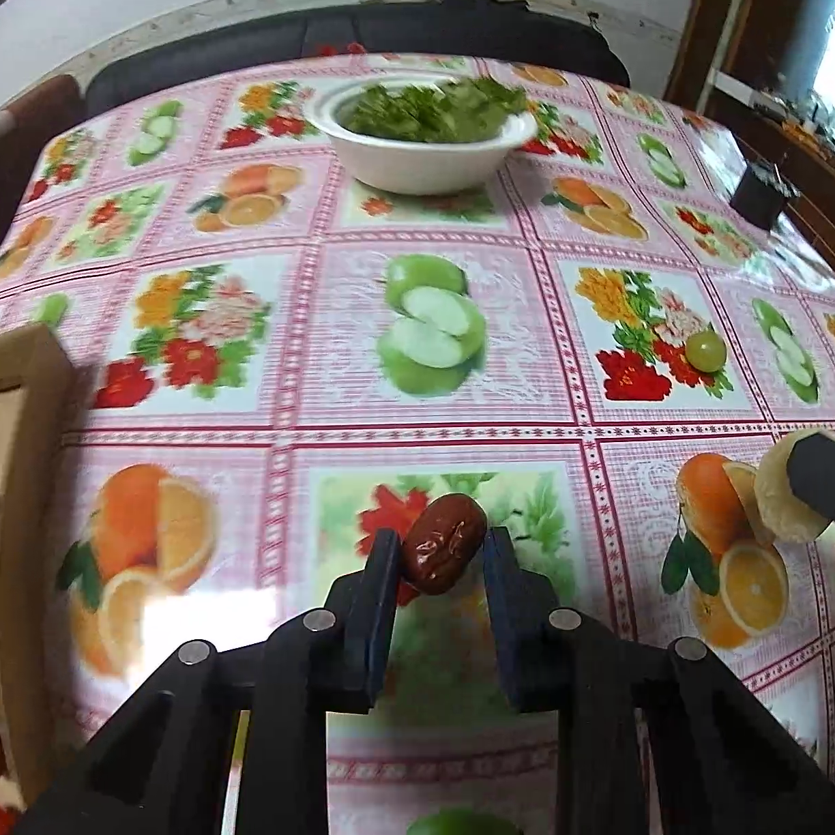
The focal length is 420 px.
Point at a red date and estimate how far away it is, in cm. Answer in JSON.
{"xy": [444, 554], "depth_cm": 11.1}
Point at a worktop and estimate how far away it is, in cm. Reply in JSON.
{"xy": [324, 408], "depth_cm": 16.2}
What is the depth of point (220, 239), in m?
0.21
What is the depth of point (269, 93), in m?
0.26
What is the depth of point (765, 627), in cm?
12.6
